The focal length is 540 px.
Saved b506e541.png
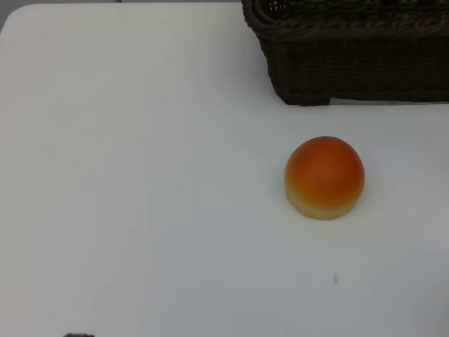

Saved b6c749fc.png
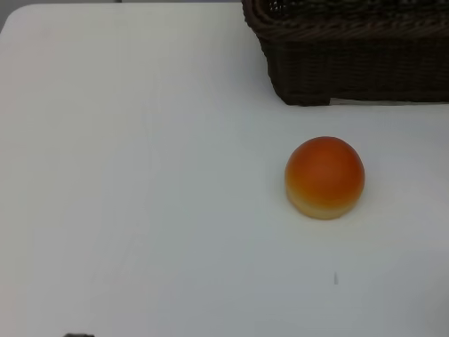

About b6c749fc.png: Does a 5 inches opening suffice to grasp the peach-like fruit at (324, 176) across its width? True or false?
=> True.
